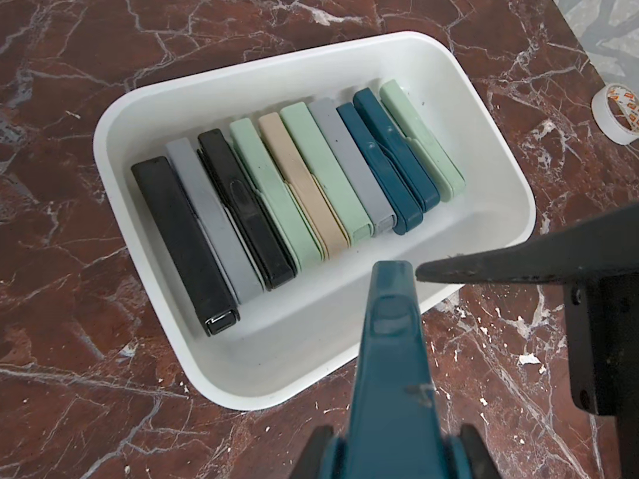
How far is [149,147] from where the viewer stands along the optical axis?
361mm

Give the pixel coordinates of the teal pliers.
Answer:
(387,338)

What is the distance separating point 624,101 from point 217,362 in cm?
66.4

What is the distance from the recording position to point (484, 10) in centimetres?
55.7

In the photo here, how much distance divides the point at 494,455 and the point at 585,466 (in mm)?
114

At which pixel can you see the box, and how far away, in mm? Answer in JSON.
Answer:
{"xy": [293, 338], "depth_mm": 363}

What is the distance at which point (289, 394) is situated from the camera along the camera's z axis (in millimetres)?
287

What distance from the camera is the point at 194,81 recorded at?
0.345 metres

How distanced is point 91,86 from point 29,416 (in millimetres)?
261

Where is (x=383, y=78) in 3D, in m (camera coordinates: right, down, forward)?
(0.076, -0.172, 0.437)

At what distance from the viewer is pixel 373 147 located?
403 mm

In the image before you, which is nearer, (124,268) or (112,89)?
(124,268)

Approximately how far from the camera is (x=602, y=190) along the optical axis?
502 millimetres

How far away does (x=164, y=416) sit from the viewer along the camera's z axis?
33.8cm

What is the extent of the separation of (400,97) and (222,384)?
31.6 centimetres

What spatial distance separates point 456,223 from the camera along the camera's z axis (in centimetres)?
43.4

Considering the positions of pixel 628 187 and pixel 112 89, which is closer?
pixel 112 89

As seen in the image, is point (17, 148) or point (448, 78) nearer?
point (17, 148)

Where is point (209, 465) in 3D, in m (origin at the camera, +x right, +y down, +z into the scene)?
(-0.080, 0.163, 0.334)
